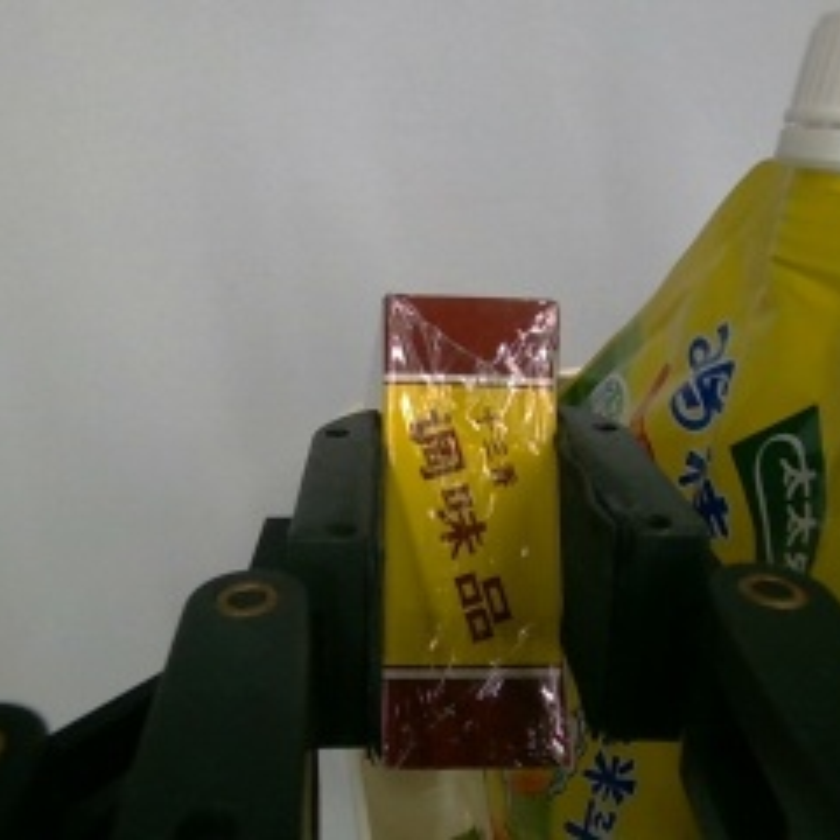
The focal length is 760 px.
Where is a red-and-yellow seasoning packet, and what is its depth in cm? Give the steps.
Location: (470, 579)
Endpoints: (476, 299), (476, 764)
Span in the image = 764 − 299 = 465 px
True span ≈ 5.9 cm
Depth = focal length × true span ÷ span in the image = 760 × 5.9 ÷ 465 = 9.6 cm
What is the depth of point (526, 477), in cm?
9.8
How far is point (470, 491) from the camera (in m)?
0.098
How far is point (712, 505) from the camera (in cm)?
13.3
